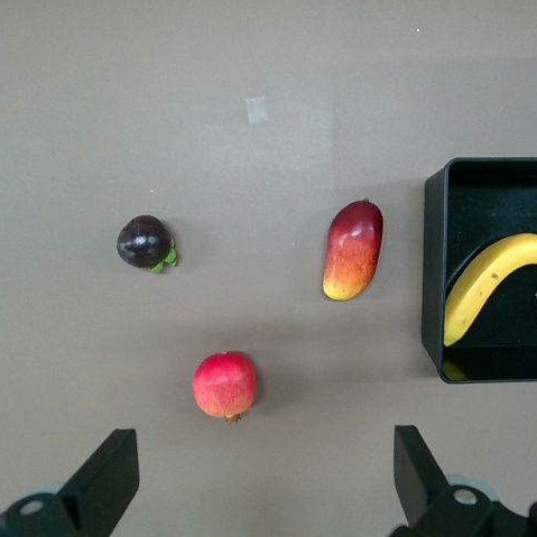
1. Viewing this photo on a small screen that starts at the top and scrolls down, which of the banana at (512, 251) or the pomegranate at (223, 379) comes into view last?
The pomegranate
2. Quick one: tapping the pomegranate at (223, 379) to move it nearer the banana at (512, 251). left or right side, as seen in the image?
Left
3. Does a push to the left in the image carry the banana at (512, 251) away from or toward the pomegranate at (223, 379)?
Toward
